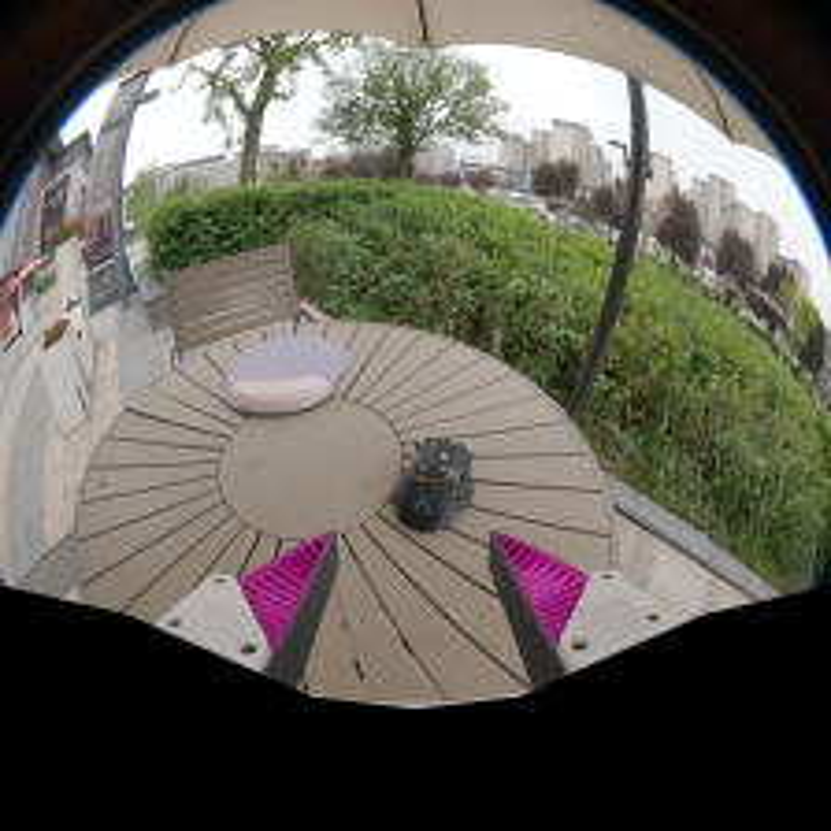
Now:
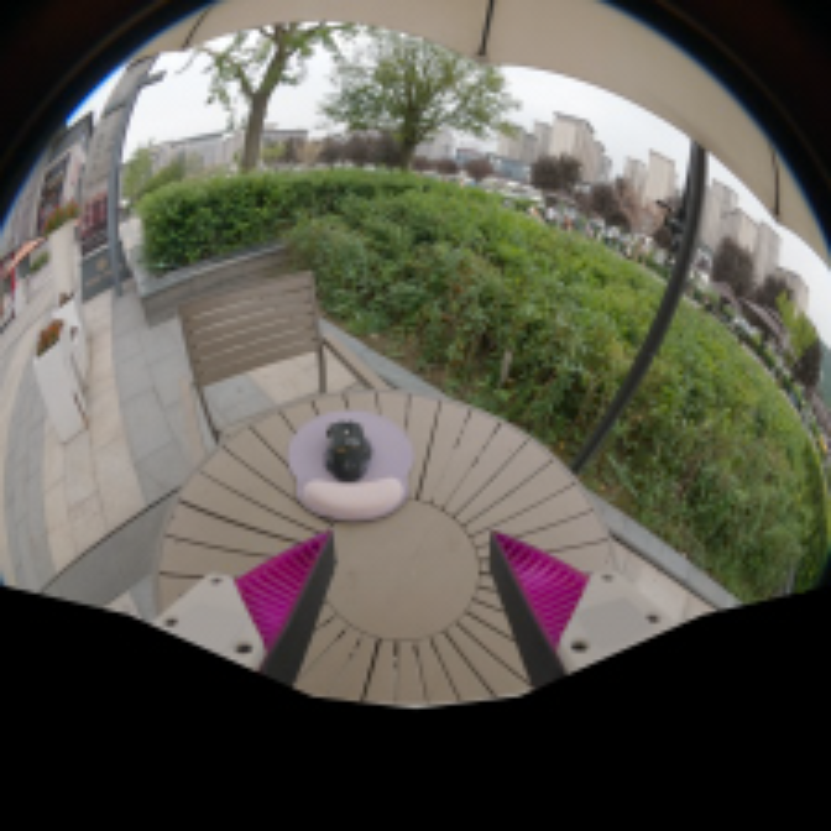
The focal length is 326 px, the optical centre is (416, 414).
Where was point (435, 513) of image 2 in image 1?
[361, 411]
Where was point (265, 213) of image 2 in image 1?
[262, 221]
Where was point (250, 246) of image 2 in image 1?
[250, 255]
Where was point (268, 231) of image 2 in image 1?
[267, 239]
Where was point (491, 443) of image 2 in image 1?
[439, 358]
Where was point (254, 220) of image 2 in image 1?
[252, 228]
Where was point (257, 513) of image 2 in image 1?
[186, 412]
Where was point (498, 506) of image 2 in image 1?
[438, 408]
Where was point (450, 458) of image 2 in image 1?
[390, 368]
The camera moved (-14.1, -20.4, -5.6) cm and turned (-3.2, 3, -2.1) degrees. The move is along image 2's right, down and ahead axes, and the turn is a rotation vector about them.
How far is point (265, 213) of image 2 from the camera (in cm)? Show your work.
Same point in image 1: (262, 221)
Lens distortion: too large to triangulate
Estimated depth ≈ 260.0 cm
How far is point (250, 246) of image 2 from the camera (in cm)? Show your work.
Same point in image 1: (250, 255)
Lens distortion: too large to triangulate
Estimated depth ≈ 275.2 cm
